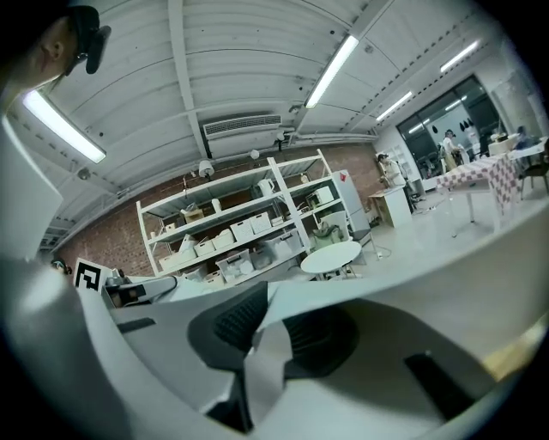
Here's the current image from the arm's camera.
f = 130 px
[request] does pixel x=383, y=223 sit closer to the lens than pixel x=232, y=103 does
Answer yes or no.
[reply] No.
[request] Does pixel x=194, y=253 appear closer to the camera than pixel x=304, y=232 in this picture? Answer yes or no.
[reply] Yes.
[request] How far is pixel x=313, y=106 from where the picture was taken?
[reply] 1.59 meters.
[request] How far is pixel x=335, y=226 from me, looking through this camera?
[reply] 1.55 meters.
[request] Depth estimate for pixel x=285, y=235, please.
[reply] 1.59 meters.
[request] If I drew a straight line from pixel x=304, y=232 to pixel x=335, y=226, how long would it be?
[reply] 0.43 meters.
